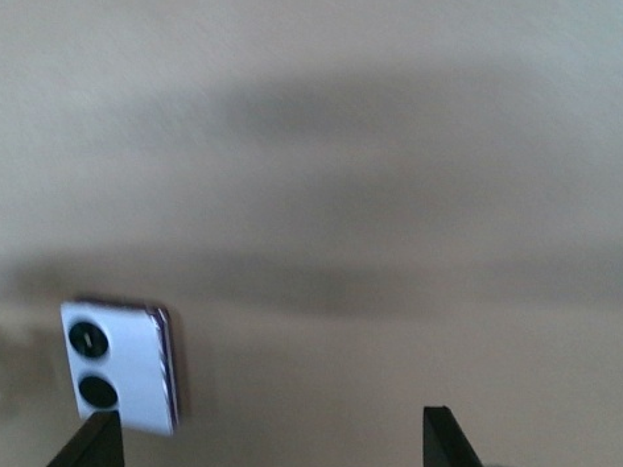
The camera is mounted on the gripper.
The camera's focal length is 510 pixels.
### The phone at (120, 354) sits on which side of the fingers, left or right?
left

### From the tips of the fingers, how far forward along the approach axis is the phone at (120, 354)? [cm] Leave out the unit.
16.4

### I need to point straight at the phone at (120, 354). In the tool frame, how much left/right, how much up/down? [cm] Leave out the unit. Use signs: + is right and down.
[-10.9, 3.9]

